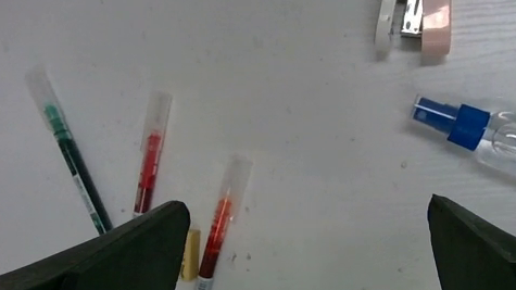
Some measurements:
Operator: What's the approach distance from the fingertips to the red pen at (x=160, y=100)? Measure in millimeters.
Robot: Approx. 132 millimeters.
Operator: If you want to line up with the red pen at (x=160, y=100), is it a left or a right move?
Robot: From what I can see, left.
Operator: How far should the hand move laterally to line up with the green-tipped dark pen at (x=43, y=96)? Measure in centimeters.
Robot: I'd say 19.7 centimeters to the left.
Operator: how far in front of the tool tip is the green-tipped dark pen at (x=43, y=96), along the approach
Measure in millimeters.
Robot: 150 millimeters or so.
